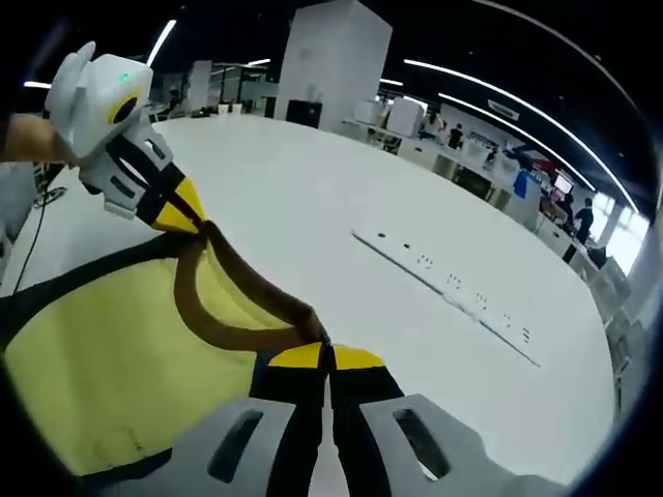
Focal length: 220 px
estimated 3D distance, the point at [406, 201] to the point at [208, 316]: 0.363 m
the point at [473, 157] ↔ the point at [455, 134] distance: 4.350 m
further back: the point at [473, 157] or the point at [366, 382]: the point at [473, 157]
